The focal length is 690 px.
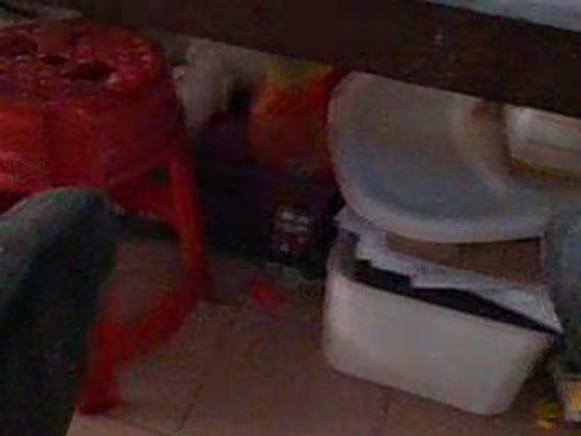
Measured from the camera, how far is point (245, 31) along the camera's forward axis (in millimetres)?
551

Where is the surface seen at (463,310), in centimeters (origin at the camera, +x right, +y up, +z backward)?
(22.7, -12.0, -91.1)

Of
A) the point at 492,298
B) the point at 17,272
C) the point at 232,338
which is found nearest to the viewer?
the point at 17,272

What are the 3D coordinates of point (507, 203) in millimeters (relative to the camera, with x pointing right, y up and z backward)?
(304, 21, -966)

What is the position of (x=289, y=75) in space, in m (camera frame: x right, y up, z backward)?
(-0.001, 0.231, -1.106)

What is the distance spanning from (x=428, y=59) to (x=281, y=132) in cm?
60.4

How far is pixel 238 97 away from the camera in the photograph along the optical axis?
117.1 centimetres

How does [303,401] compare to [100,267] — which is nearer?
[100,267]

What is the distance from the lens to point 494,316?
2.977 ft

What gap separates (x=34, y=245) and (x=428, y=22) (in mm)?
475

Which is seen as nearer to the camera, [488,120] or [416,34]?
[416,34]

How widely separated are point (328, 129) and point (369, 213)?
20.2cm

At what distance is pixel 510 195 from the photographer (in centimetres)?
97.8

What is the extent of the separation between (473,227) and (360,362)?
269 mm

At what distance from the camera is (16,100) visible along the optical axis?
0.766 m

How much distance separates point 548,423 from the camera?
3.394 ft

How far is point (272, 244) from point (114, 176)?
469 mm

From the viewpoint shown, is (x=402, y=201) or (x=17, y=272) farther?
(x=402, y=201)

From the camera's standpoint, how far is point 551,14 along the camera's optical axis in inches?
18.09

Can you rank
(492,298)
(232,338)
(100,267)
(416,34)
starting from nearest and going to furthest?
(100,267), (416,34), (492,298), (232,338)

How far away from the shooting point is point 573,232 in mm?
95

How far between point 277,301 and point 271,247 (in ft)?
0.367

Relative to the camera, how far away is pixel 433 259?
0.911 m
